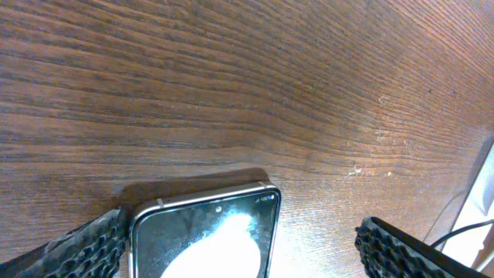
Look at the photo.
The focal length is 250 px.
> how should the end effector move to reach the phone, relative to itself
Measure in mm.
19 millimeters left, 13 millimeters down and 10 millimeters forward
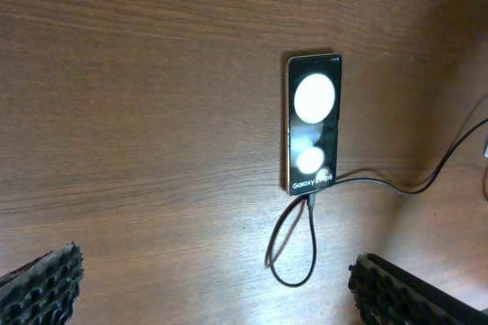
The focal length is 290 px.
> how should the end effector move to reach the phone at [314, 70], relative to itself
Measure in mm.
100 millimeters right, 22 millimeters up and 263 millimeters forward
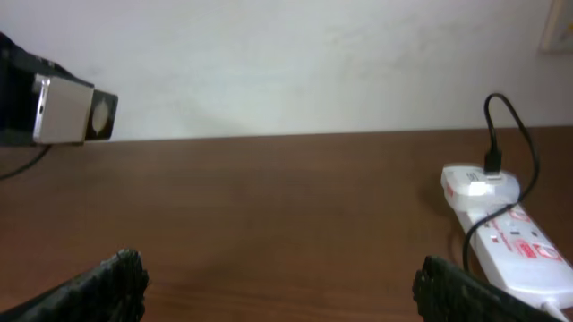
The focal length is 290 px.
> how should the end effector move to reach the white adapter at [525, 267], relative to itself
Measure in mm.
216 millimeters right, 124 millimeters down and 124 millimeters forward
